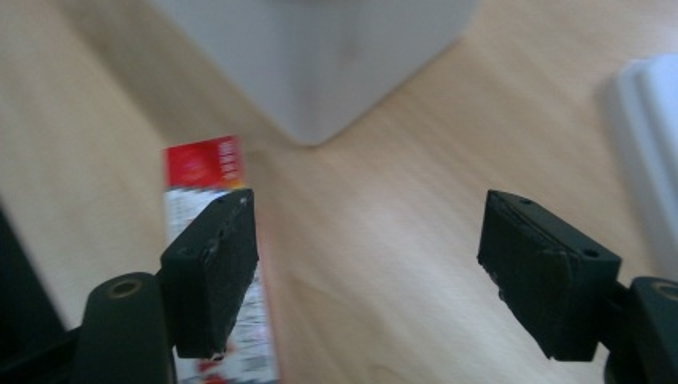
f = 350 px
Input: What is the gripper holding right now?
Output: Nothing
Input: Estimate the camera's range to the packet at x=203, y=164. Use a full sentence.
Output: From the lens, the packet at x=203, y=164 is about 8 in away.
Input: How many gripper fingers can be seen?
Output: Two gripper fingers can be seen.
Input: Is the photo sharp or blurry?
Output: The photo is rather blurry, especially the objects on the table.
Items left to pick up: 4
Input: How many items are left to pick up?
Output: There are 4 items left to pick up.
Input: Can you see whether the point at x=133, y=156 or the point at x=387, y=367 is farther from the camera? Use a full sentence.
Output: Out of the point at x=133, y=156 and the point at x=387, y=367, the one further from the camera is the point at x=133, y=156.
